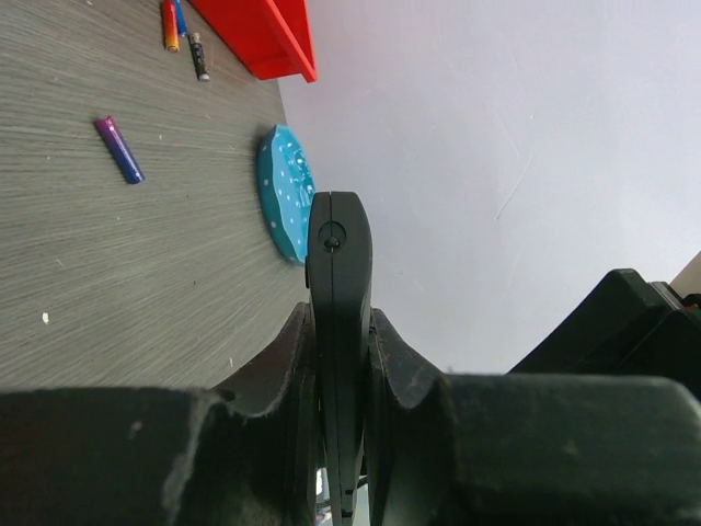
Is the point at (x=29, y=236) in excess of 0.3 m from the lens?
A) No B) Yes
A)
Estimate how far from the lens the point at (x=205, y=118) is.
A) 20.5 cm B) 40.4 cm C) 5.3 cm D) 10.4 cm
B)
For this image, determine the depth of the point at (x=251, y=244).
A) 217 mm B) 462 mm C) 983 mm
B)
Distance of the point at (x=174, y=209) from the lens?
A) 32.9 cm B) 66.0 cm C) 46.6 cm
A)
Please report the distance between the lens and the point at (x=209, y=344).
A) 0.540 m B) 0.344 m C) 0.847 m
B)
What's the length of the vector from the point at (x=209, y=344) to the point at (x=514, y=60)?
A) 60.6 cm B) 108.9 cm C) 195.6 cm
A)
